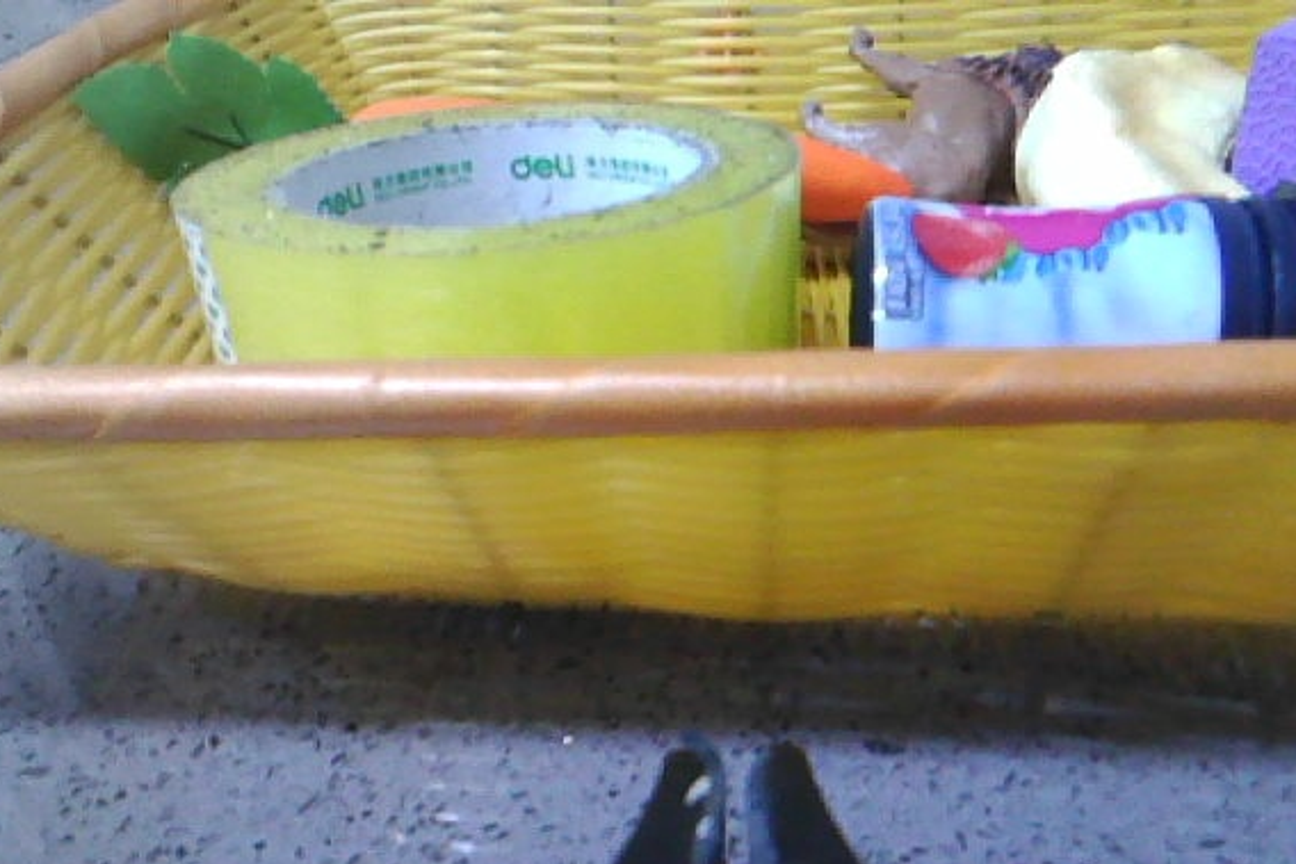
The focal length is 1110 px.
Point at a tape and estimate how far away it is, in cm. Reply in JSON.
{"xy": [498, 240], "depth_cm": 16.8}
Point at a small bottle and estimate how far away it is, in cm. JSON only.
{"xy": [1080, 272], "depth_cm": 20.1}
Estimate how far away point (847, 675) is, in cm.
18.7
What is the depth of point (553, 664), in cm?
19.2
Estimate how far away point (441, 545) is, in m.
0.17
